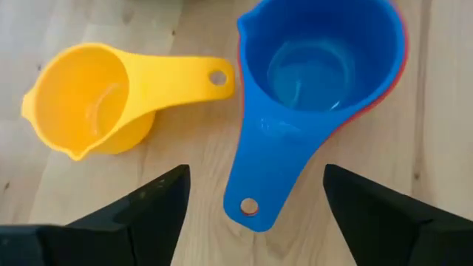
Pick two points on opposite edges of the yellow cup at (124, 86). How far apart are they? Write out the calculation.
True span ~ 6.6 cm
Endpoints: (102, 44), (148, 131)
Span in the image = sqrt((148 - 102)**2 + (131 - 44)**2) = 98 px
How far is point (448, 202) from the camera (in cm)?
14.4
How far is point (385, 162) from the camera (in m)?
0.154
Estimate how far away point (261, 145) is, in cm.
11.6
